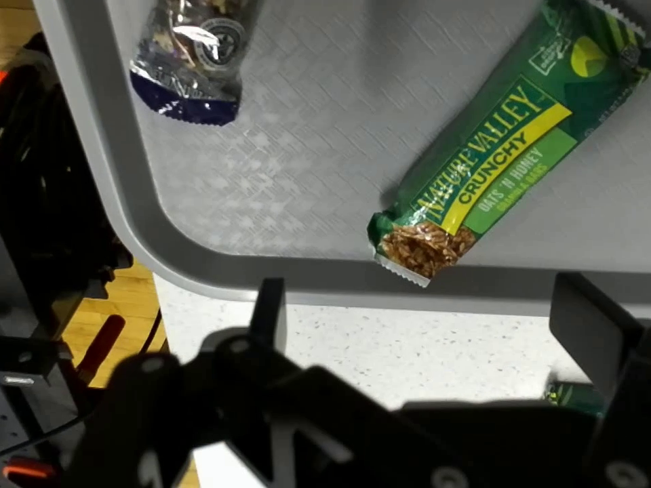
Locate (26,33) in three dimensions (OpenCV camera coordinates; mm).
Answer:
(-670, -472, 1104)

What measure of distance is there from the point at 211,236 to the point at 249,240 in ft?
0.066

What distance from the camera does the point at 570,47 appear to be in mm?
167

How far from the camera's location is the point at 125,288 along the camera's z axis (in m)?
1.559

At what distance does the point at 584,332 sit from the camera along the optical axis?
0.457ft

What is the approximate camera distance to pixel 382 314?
29.1cm

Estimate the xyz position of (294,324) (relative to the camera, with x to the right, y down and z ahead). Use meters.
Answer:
(-0.019, 0.049, 0.303)

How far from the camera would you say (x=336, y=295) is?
0.848ft

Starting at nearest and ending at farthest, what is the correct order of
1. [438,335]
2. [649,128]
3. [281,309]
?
[281,309] → [649,128] → [438,335]

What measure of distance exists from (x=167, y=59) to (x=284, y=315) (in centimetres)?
11.6

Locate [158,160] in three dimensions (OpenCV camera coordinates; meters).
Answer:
(-0.080, -0.040, 0.236)

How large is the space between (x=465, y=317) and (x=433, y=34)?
0.162m

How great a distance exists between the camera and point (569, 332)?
148 millimetres

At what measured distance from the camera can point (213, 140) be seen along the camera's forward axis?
0.227 metres

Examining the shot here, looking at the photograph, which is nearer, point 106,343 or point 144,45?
point 144,45

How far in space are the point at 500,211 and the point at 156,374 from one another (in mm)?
154

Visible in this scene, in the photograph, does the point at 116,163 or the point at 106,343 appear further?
the point at 106,343

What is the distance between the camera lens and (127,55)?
0.205 m

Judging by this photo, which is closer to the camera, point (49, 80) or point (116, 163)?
point (116, 163)

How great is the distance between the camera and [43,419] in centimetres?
42.5

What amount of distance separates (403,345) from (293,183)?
13.1cm

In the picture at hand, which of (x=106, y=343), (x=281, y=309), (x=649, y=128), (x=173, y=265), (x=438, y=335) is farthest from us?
(x=106, y=343)

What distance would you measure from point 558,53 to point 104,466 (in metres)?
0.176
